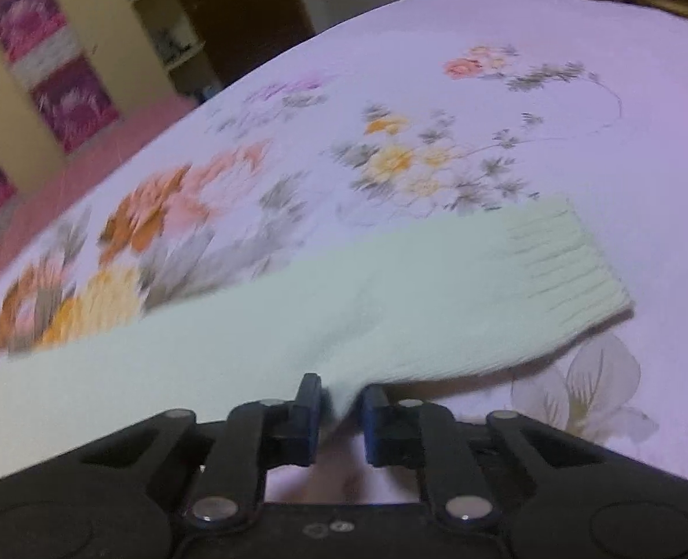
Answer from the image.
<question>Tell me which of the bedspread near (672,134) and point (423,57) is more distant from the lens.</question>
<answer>Point (423,57) is the farther one.</answer>
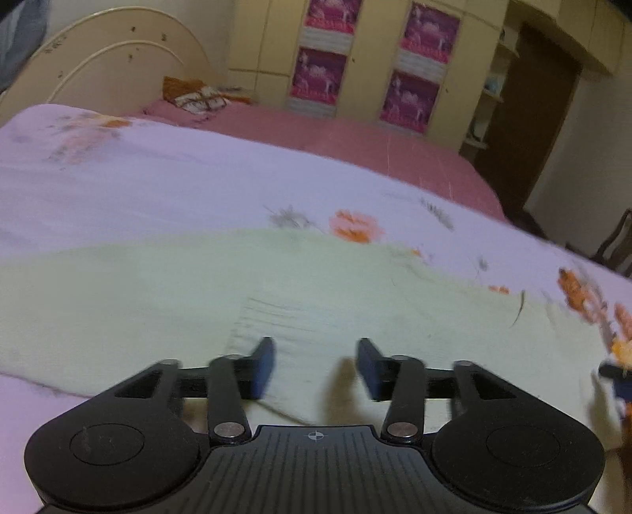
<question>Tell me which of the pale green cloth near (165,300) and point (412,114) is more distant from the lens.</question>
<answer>Point (412,114) is the farther one.</answer>
